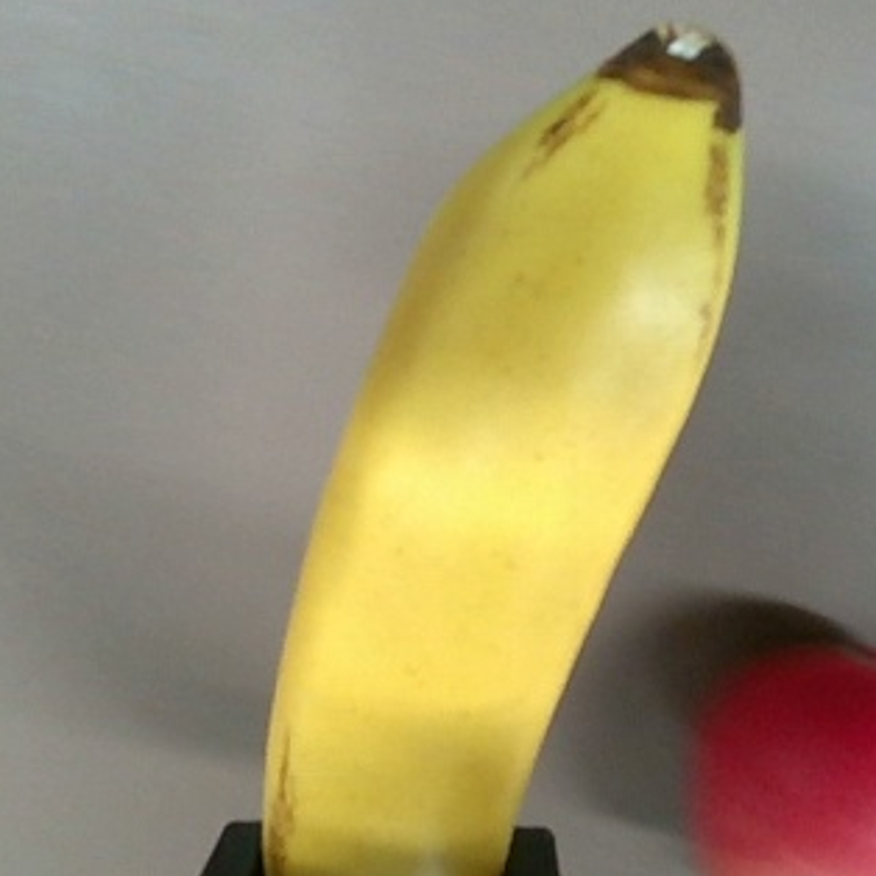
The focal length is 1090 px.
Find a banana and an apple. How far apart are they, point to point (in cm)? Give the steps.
Banana: pixel (534, 378), depth ≈ 10.9 cm
Apple: pixel (855, 807), depth ≈ 24.0 cm
Offset across the image ≈ 11.3 cm
Depth offset = 24.0 - 10.9 = 13.1 cm
Total distance = √(offset across the image² + depth offset²) = √(11.3² + 13.1²) = 17.3 cm
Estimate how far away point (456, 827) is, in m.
0.13
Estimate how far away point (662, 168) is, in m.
0.11
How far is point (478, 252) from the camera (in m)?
0.11
